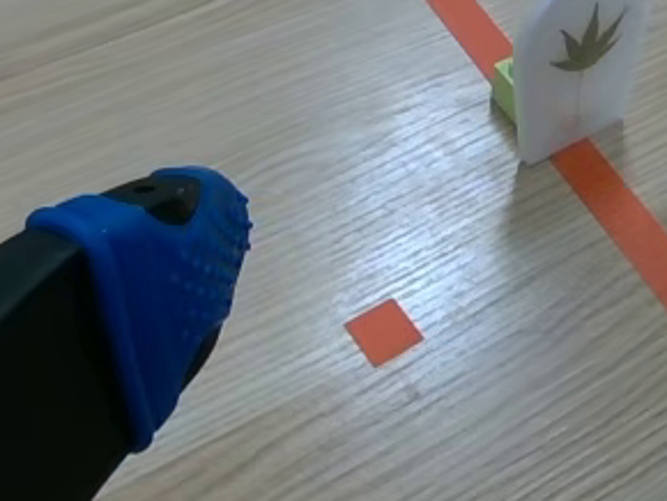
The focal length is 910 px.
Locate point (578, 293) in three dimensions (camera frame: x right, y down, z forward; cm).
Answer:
(8.8, 1.5, 31.7)

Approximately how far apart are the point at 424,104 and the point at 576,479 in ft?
0.522

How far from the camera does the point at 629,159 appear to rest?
0.345 meters

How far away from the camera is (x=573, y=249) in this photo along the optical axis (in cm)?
32.6

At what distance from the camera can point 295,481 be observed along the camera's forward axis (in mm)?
293

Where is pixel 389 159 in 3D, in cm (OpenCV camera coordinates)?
(2.2, -3.5, 35.2)

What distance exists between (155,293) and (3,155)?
28.4 centimetres

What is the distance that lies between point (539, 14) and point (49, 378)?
0.734 ft

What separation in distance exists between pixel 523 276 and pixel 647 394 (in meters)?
0.060

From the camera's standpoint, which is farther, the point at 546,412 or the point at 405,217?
the point at 405,217

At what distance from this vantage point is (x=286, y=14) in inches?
15.48

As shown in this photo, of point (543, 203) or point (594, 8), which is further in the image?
point (543, 203)

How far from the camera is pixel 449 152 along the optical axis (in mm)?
351

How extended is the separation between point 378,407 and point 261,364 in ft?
0.138

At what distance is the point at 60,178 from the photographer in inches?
14.05

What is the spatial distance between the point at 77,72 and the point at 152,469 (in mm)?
170

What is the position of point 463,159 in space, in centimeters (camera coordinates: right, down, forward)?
(5.1, -3.5, 35.0)

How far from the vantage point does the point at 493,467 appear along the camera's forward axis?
28.9 cm

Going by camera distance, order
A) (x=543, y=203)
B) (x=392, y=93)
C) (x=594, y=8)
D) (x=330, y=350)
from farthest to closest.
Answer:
(x=392, y=93) > (x=543, y=203) > (x=330, y=350) > (x=594, y=8)

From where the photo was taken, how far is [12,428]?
8.7cm

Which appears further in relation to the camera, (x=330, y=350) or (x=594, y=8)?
(x=330, y=350)

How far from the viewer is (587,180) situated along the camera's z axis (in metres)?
0.341

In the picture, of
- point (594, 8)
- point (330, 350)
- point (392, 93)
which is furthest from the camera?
point (392, 93)
